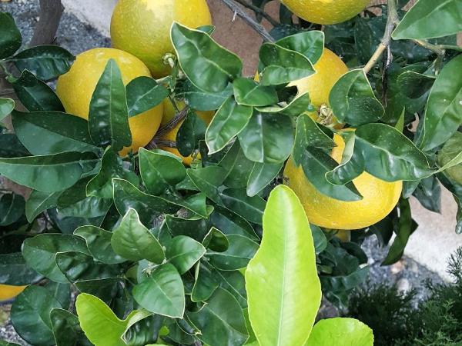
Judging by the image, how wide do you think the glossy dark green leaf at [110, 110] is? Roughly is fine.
Approximately 3 cm

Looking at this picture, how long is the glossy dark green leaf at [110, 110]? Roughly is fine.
Approximately 6 cm

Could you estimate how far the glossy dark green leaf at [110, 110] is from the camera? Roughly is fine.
Approximately 62 cm

